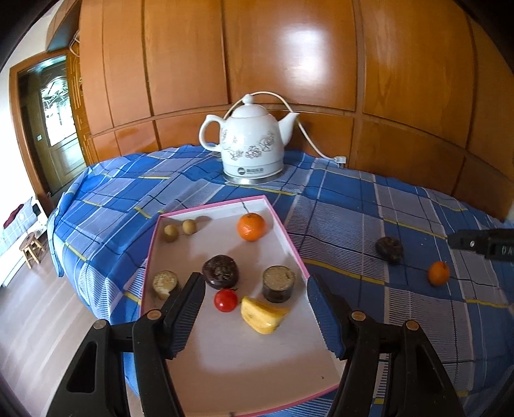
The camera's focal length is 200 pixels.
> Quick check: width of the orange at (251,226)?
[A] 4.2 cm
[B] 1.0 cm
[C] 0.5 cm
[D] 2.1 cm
A
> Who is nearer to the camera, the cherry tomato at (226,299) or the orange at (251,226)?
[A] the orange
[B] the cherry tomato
B
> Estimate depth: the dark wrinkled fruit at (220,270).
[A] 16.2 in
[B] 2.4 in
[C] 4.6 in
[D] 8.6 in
D
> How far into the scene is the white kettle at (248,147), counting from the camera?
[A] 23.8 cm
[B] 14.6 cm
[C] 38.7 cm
C
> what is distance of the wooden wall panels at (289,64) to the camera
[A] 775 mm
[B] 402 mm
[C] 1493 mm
B
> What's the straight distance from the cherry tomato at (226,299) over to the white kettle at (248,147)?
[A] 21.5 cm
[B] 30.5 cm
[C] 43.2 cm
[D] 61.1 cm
B
